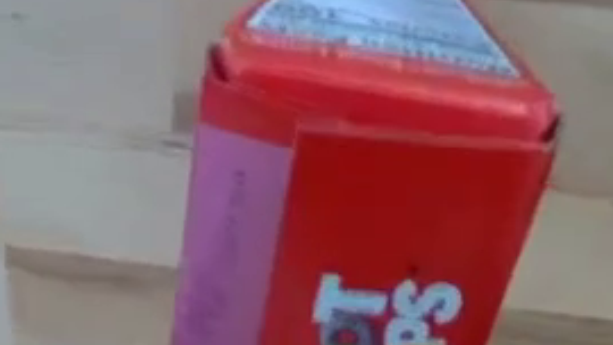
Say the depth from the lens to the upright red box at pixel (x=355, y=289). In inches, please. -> roughly 3.6 in
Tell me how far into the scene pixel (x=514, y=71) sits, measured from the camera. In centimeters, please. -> roughly 10.0 cm
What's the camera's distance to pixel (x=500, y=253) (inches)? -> roughly 3.6 in
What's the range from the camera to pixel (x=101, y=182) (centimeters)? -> roughly 22.8 cm
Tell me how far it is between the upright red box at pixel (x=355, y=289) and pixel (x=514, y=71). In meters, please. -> roughly 0.035 m
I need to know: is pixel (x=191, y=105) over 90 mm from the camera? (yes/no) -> yes
